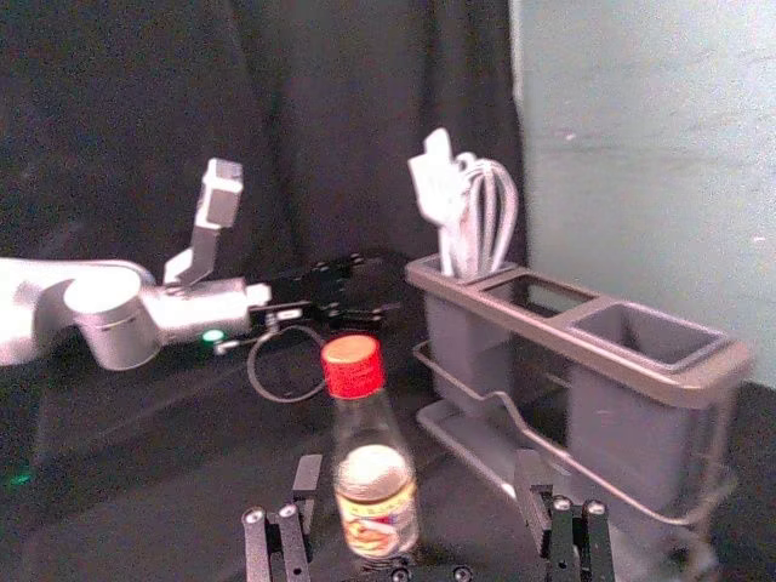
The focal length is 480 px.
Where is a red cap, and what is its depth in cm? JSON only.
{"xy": [352, 360], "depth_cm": 24.0}
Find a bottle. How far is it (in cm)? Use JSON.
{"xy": [376, 490], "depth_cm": 26.1}
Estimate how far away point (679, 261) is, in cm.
77.4
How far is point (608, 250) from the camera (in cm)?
88.0
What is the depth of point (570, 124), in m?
0.86
